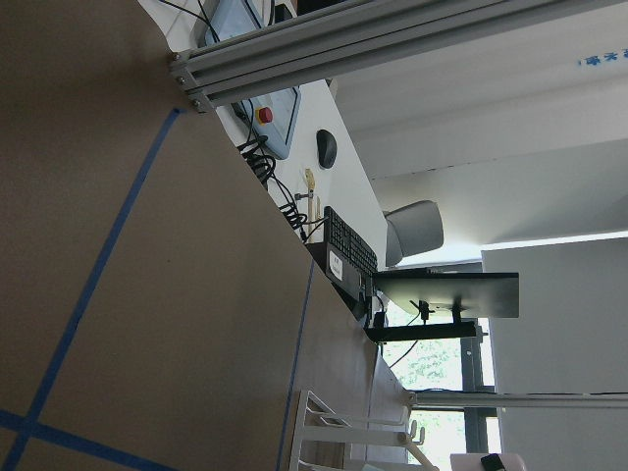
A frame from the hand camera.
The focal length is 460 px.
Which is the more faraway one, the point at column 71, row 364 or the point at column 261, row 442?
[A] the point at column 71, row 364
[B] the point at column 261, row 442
[B]
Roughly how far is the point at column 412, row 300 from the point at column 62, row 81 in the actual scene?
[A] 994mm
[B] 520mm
[A]
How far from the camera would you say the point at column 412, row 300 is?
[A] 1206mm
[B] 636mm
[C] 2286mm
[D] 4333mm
[A]
